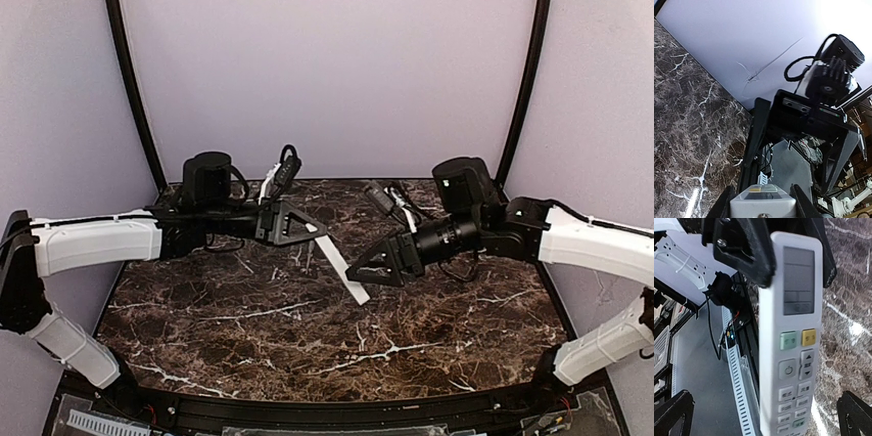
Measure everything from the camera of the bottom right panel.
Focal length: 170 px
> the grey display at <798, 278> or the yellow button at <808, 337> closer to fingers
yellow button
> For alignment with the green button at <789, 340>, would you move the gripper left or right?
right
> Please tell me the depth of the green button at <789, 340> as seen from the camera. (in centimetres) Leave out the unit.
9
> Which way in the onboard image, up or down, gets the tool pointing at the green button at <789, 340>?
up
